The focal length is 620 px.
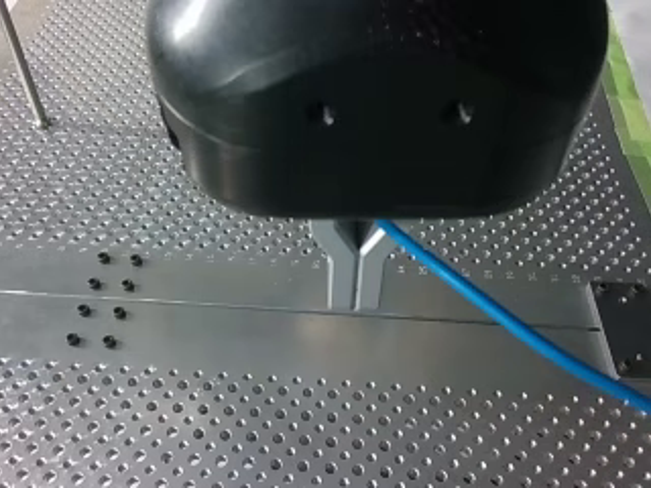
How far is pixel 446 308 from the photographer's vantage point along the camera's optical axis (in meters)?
0.55

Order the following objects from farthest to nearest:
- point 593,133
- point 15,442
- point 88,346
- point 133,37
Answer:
1. point 133,37
2. point 593,133
3. point 88,346
4. point 15,442

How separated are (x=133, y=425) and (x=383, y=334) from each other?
0.21 metres

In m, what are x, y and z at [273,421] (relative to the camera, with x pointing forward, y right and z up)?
(0.469, -0.040, -0.137)

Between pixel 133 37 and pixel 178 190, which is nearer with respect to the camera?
pixel 178 190

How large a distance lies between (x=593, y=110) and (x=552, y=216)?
0.20m

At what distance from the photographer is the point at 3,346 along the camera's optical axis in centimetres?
50.3

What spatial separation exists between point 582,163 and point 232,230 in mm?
389

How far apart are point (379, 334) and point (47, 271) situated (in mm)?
305

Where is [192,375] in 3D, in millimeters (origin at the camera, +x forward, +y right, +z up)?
(493, -108, -106)

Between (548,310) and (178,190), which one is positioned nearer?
(548,310)

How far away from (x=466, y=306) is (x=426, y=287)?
0.129 ft

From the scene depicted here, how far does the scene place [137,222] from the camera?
0.60 metres

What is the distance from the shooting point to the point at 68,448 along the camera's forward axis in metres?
0.45

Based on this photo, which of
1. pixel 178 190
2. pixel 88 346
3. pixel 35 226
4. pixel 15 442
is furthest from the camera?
pixel 178 190

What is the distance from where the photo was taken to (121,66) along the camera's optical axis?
2.580 feet

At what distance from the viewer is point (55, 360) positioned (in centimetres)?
49.7

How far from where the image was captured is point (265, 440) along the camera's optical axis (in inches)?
18.07

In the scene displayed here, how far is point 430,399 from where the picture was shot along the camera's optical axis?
491 mm

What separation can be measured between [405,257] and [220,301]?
17.9 cm

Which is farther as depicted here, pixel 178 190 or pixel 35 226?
pixel 178 190

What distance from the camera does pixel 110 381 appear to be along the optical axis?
0.49 m

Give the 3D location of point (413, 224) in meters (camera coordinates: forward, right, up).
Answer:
(0.618, 0.088, 0.019)
